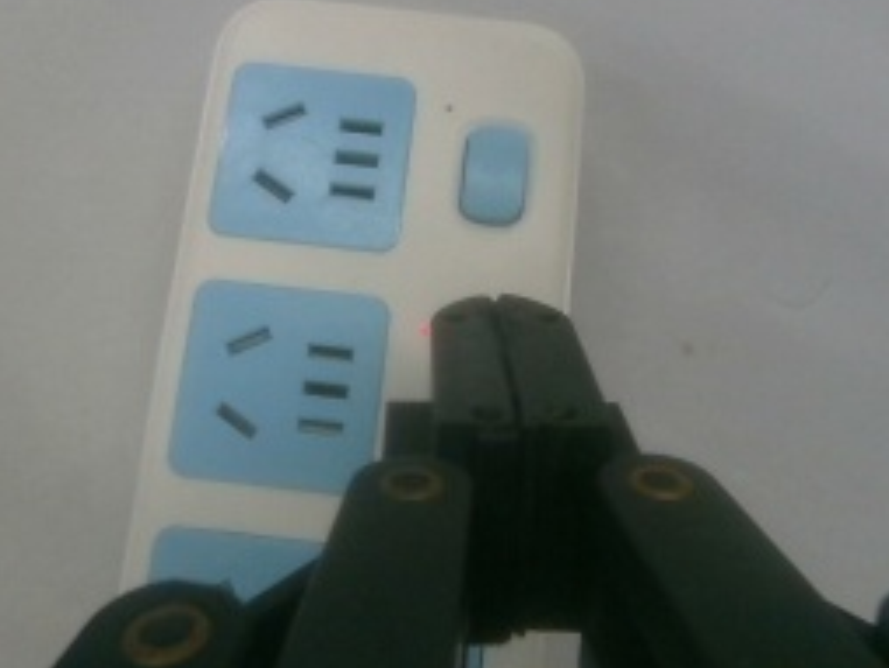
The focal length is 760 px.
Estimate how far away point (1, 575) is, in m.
0.15
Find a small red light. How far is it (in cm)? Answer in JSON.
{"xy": [432, 330], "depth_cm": 10.0}
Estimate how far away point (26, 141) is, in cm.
16.7
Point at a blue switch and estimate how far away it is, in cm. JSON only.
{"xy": [491, 173], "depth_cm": 13.8}
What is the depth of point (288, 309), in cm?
13.2
